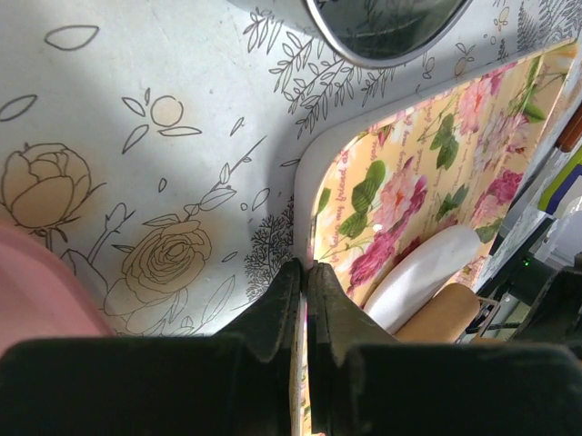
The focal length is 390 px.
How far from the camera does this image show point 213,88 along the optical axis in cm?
9.6

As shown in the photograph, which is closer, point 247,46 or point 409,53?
point 247,46

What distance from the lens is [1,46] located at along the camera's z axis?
0.067 metres

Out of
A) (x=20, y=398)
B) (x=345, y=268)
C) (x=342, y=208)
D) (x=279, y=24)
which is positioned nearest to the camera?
(x=20, y=398)

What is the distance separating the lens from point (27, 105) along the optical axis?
0.073 metres

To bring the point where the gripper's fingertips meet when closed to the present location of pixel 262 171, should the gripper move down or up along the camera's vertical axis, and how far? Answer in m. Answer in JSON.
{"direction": "up", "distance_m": 0.035}

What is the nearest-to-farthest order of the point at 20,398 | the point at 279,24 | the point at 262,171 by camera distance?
1. the point at 20,398
2. the point at 279,24
3. the point at 262,171

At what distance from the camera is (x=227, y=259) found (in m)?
0.131

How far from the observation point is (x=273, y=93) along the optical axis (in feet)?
0.357

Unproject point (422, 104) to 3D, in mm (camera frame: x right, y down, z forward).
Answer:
(52, -45, 150)

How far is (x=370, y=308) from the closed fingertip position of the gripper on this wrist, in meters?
0.083

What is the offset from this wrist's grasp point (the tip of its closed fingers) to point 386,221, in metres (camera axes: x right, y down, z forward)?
(0.041, -0.019, 0.041)

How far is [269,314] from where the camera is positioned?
8.9 cm

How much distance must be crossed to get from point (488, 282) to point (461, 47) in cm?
41.0

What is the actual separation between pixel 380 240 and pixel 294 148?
0.289 ft

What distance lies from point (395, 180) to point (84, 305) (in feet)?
0.437

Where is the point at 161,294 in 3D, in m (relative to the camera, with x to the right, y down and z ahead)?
(-0.039, 0.023, 0.119)

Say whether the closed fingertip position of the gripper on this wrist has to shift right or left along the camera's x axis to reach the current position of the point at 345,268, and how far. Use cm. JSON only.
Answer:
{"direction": "right", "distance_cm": 1.9}

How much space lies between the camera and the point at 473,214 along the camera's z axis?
29.3 cm

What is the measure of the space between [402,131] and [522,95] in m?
0.138

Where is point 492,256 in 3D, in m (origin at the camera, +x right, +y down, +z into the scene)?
(0.224, 0.043, 0.419)

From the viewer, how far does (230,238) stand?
127mm

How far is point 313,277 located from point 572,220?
867 mm

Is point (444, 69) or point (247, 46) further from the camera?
point (444, 69)

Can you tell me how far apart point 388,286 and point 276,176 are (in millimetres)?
120

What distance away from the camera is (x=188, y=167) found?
10.3 centimetres
